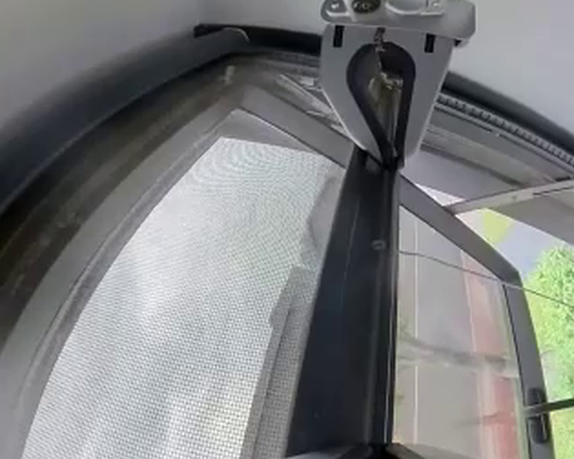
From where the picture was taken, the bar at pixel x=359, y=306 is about 11.9 cm away.
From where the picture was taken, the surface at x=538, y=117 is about 39.0 cm away.
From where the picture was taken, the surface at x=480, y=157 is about 45.5 cm away.
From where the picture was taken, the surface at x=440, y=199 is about 55.7 cm away.
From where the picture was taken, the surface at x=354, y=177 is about 16.9 cm away.
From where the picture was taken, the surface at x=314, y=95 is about 50.2 cm away.
